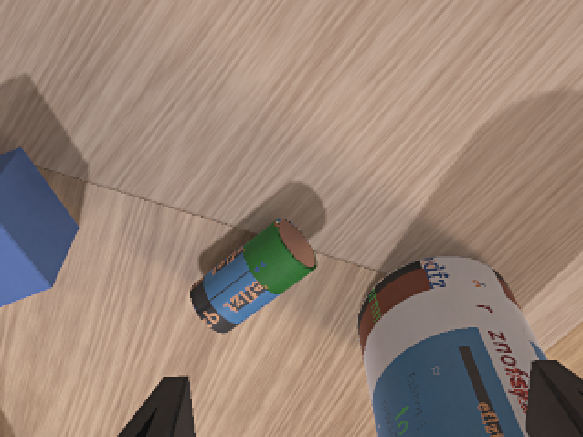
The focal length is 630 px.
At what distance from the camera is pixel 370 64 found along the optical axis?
0.233m

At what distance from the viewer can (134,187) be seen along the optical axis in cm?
25.7

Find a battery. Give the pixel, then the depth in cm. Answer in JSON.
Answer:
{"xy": [253, 277], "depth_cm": 25.3}

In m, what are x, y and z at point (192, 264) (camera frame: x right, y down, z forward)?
(-0.044, 0.020, 0.278)

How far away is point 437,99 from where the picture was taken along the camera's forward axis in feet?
0.791

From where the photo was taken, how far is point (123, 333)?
11.76 inches

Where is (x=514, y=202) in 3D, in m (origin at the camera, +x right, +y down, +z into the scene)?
(0.096, -0.007, 0.268)

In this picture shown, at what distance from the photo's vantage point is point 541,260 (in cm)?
28.6

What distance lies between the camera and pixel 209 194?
0.260 metres

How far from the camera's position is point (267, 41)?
8.90 inches

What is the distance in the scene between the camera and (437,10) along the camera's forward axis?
22.2cm

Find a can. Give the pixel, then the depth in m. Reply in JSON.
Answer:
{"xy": [461, 426], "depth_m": 0.204}
